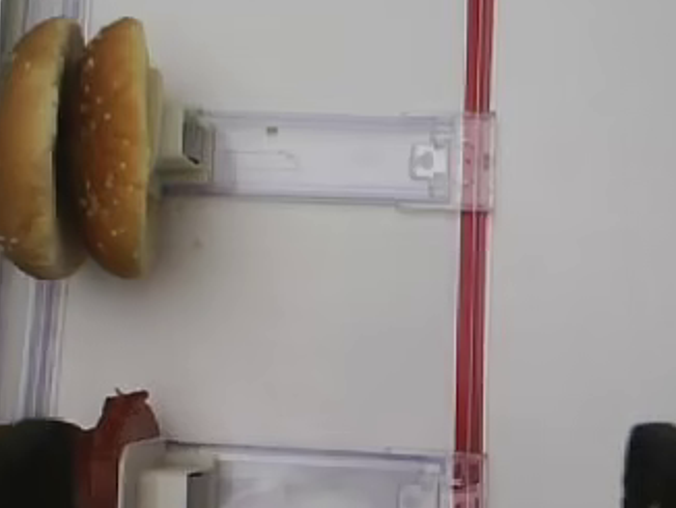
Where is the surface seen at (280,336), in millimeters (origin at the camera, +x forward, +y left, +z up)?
(385, 22, -31)

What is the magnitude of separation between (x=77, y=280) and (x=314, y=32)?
13.4cm

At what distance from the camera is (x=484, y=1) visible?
395mm

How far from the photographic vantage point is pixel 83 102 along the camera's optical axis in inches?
12.90

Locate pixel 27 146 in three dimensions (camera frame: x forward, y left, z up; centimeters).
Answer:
(30.8, 9.4, 3.3)

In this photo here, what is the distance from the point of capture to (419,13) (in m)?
0.397

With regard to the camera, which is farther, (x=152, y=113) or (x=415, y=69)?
(x=415, y=69)

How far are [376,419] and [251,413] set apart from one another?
0.047 meters

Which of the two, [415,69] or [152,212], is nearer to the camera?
[152,212]

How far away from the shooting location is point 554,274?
0.380 meters

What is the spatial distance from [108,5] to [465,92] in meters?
0.148

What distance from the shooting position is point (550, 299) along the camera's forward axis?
0.379m

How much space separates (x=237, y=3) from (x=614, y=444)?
0.732ft

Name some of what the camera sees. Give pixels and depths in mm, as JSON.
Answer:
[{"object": "patties", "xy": [110, 471], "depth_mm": 324}]

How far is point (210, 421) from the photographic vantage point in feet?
1.257

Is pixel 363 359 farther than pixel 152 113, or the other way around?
pixel 363 359

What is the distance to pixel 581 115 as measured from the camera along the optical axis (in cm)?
38.7

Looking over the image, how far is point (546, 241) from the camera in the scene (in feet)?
1.253
